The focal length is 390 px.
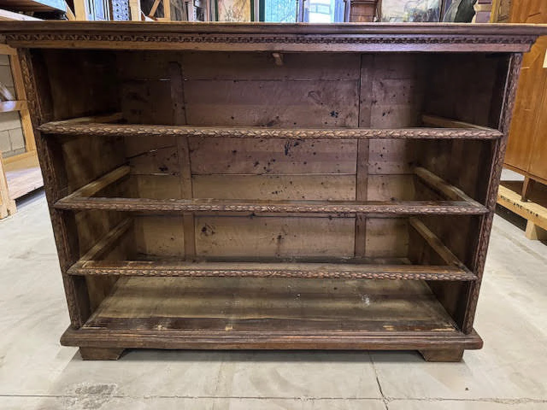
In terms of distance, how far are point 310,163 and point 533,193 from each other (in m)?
2.15

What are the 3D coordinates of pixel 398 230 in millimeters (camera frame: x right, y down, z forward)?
(689, 141, 2178)

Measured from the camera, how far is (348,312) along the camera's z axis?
5.76 feet

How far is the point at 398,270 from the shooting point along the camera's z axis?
154cm

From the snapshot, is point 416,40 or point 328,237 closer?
point 416,40

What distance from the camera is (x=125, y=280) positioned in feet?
6.78

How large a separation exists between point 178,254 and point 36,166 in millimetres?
2771

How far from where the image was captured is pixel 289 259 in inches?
86.4

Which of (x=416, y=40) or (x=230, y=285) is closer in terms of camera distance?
(x=416, y=40)

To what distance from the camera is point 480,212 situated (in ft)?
4.70

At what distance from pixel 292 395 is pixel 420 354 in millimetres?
586

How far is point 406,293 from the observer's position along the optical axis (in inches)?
75.9

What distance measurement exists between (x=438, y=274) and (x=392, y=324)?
1.00 feet

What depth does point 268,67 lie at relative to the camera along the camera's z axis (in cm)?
190

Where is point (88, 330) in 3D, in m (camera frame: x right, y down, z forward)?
(-0.75, 0.51, 1.60)

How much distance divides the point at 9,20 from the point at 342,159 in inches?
58.2

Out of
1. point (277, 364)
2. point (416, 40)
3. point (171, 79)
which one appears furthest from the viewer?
point (171, 79)

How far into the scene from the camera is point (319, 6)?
24.3ft

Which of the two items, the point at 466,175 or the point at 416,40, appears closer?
the point at 416,40

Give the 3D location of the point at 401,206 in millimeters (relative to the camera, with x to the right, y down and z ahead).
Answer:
(478, 6, 1474)

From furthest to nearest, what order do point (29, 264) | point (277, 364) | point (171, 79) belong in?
point (29, 264)
point (171, 79)
point (277, 364)

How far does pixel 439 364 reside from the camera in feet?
5.22

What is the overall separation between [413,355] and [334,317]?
13.8 inches
